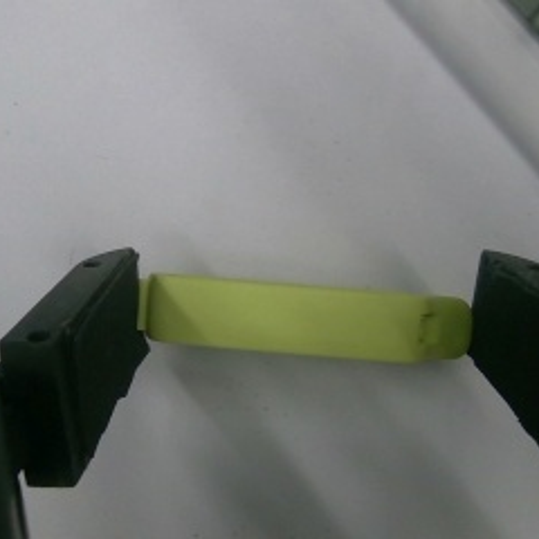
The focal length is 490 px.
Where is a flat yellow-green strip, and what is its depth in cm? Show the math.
Location: (302, 322)
Opposite edges: (141, 306), (470, 333)
Apparent size = √((470 - 141)² + (333 - 306)²) = 330 px
Actual size ≈ 6.2 cm
Distance from the camera = focal length · actual size / apparent size = 490 · 6.2 / 330 = 9.2 cm
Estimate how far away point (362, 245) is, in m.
0.116
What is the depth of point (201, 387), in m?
0.116
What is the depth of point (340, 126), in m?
0.119
